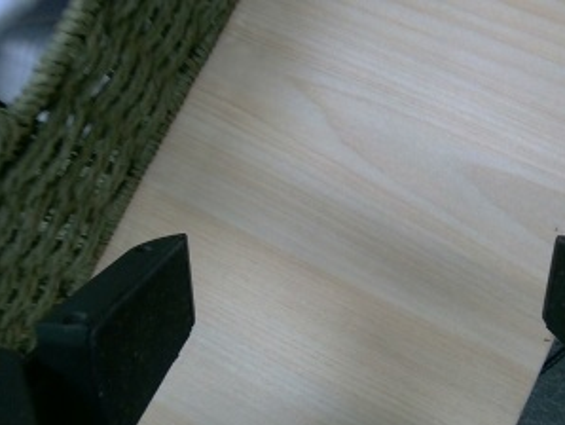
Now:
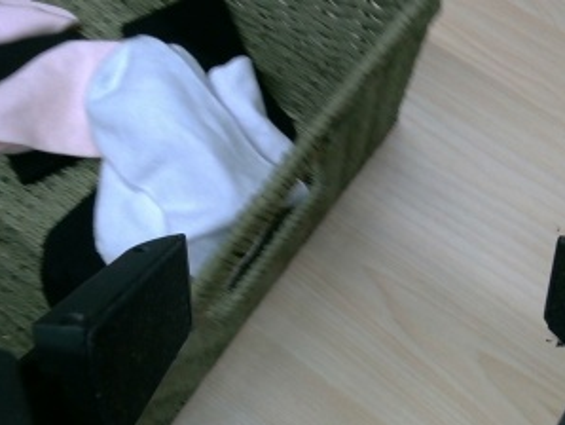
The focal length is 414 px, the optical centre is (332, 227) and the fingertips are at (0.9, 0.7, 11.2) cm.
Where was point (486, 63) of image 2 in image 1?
out of view
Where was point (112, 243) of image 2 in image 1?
out of view
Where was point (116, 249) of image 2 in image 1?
out of view
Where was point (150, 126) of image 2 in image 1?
out of view
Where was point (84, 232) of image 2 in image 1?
out of view
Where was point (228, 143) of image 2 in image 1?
out of view
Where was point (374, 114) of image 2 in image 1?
out of view
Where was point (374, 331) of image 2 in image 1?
[314, 160]
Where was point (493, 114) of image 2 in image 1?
out of view
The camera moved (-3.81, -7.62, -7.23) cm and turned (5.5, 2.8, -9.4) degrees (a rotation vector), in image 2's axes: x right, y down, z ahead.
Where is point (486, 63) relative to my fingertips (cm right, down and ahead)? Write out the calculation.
Same point in image 1: out of view, so can't triangulate
Estimated depth ≈ 28.7 cm
Right of the camera = (x - centre x) * depth / focal length = (486 - 332) * 28.7 / 414 = 10.7 cm
Down from the camera = (y - centre y) * depth / focal length = (63 - 227) * 28.7 / 414 = -11.4 cm
Offset = (right, down, depth) - fingertips = (10.7, -11.4, 28.7) - (0.9, 0.7, 11.2) = (9.8, -12.1, 17.5) cm
If I closed now, would that point be between the fingertips? no
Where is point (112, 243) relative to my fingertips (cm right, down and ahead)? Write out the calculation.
Same point in image 1: out of view, so can't triangulate
Estimated depth ≈ 22.7 cm
Right of the camera = (x - centre x) * depth / focal length = (112 - 332) * 22.7 / 414 = -12.1 cm
Down from the camera = (y - centre y) * depth / focal length = (243 - 227) * 22.7 / 414 = 0.9 cm
Offset = (right, down, depth) - fingertips = (-12.1, 0.9, 22.7) - (0.9, 0.7, 11.2) = (-13.0, 0.2, 11.5) cm
If I closed now, would that point be between the fingertips? no
